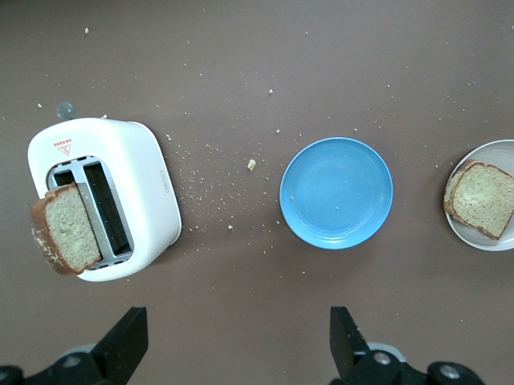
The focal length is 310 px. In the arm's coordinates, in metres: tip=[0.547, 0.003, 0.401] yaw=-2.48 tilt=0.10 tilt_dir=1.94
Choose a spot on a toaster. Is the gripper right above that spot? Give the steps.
Toaster: at (113, 158)
Where the gripper would land: (260, 189)
Error right in the image ≈ -0.185 m
Error up in the image ≈ 0.070 m
Image right, in the arm's axes = (cos(yaw), sin(yaw)) = (cos(-2.48), sin(-2.48)) = (-0.789, -0.614)
Image up, in the arm's axes = (-sin(yaw), cos(yaw)) = (0.614, -0.789)
Move = error right * image right + error up * image up = -0.185 * (-0.789, -0.614) + 0.070 * (0.614, -0.789) = (0.189, 0.058) m
Goal = tip + move = (0.547, 0.003) + (0.189, 0.058) = (0.736, 0.061) m
Length of the move = sqrt(0.189^2 + 0.058^2) = 0.198 m
Lined up (within 0.02 m)? 0.198 >= 0.02, so no
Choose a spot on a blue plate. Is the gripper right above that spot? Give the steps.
Blue plate: at (336, 186)
Where the gripper would land: (260, 189)
Error right in the image ≈ 0.136 m
Error up in the image ≈ 0.003 m
Image right, in the arm's axes = (cos(yaw), sin(yaw)) = (cos(-2.48), sin(-2.48)) = (-0.789, -0.614)
Image up, in the arm's axes = (-sin(yaw), cos(yaw)) = (0.614, -0.789)
Move = error right * image right + error up * image up = 0.136 * (-0.789, -0.614) + 0.003 * (0.614, -0.789) = (-0.105, -0.086) m
Goal = tip + move = (0.547, 0.003) + (-0.105, -0.086) = (0.442, -0.083) m
Length of the move = sqrt((-0.105)^2 + (-0.086)^2) = 0.136 m
Lined up (within 0.02 m)? 0.136 >= 0.02, so no
